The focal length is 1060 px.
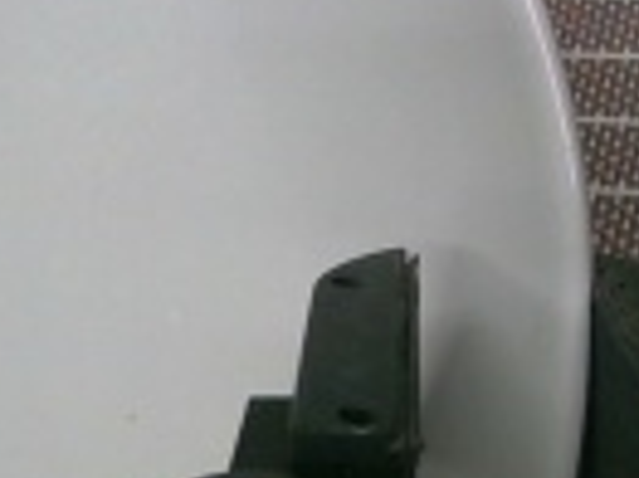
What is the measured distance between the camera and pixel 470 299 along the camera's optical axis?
0.098 m

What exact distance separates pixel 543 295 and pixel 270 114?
49 millimetres

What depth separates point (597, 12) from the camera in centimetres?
17.2

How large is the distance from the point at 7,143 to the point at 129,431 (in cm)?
4.9

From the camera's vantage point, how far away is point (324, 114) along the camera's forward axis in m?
0.124

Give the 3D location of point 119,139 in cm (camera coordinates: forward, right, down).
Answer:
(14.4, -2.6, -1.3)

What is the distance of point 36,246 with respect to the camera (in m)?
0.150

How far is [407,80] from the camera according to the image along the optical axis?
0.114m

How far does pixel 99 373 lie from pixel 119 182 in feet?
0.083

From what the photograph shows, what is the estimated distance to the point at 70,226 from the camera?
14.7 centimetres

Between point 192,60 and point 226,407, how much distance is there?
46mm

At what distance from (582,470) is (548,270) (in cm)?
1.8

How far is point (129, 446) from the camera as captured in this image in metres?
0.129

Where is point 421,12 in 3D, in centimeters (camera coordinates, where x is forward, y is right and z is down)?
(11.4, 1.1, -2.4)

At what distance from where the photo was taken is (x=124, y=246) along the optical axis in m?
0.141

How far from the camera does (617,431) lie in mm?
82

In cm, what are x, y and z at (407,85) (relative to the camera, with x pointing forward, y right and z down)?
(11.4, 1.0, -1.6)
